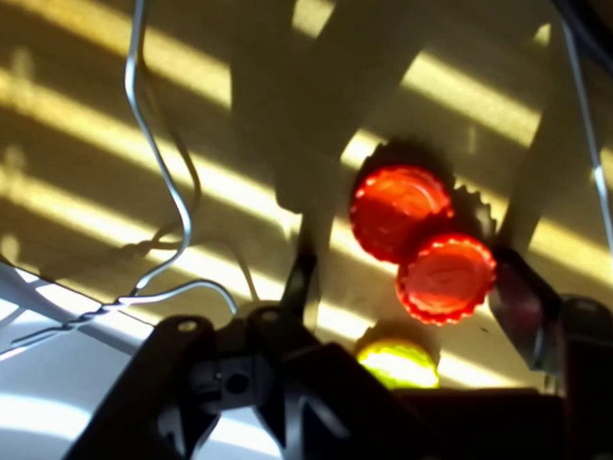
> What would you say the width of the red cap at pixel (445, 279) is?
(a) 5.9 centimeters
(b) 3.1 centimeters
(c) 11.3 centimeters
b
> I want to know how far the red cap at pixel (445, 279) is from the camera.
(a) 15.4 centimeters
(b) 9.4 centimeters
a
